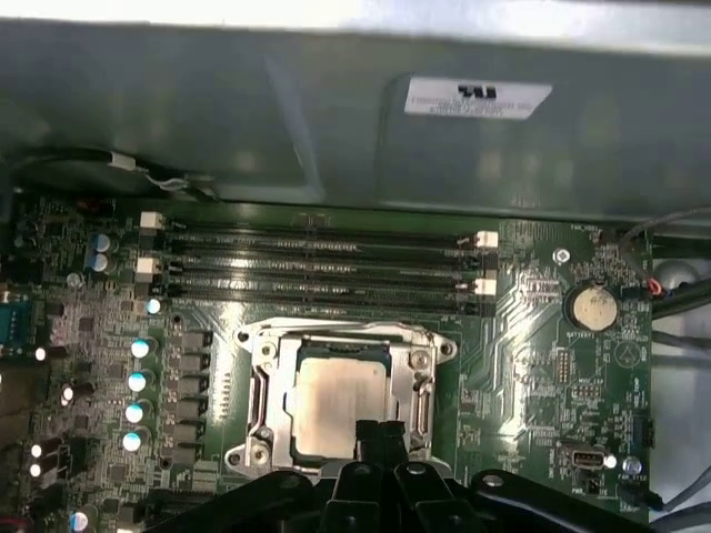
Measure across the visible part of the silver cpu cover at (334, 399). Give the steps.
Actual size ≈ 8.1 cm
Opposite edges: (250, 396), (432, 404)
Size in pixels = √((432 - 250)² + (404 - 396)²) = 182 px
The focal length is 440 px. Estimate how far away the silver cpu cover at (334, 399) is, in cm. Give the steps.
Distance from the camera = focal length · actual size / size in pixels = 440 · 8.1 / 182 = 19.6 cm
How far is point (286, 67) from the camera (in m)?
0.092
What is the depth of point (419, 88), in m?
0.096
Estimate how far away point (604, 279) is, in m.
0.205
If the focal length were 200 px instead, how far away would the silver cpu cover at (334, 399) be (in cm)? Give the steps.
Distance from the camera = focal length · actual size / size in pixels = 200 · 8.1 / 182 = 8.9 cm
